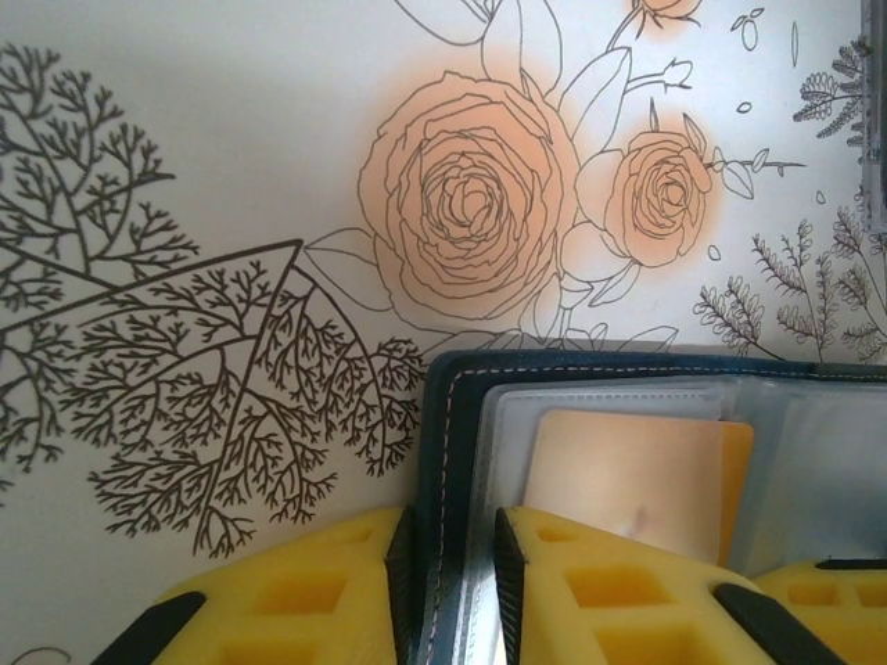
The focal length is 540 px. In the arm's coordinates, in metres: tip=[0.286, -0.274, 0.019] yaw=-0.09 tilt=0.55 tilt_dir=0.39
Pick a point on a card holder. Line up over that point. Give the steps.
Card holder: pixel (624, 363)
Where the gripper would land: (458, 530)
Offset right in the picture ≈ 0.036 m
Offset up in the picture ≈ 0.025 m
Picture right, in the arm's axes = (cos(yaw), sin(yaw)) = (cos(-0.09), sin(-0.09)) = (0.996, -0.090)
Picture up, in the arm's axes = (-sin(yaw), cos(yaw)) = (0.090, 0.996)
Move = offset right × picture right + offset up × picture up = 0.036 × (0.996, -0.090) + 0.025 × (0.090, 0.996) = (0.038, 0.022) m
Goal = tip + move = (0.286, -0.274) + (0.038, 0.022) = (0.324, -0.252) m
Length of the move = √(0.038² + 0.022²) = 0.044 m
Lined up already (within 0.02 m)? 0.044 ≥ 0.02, so no
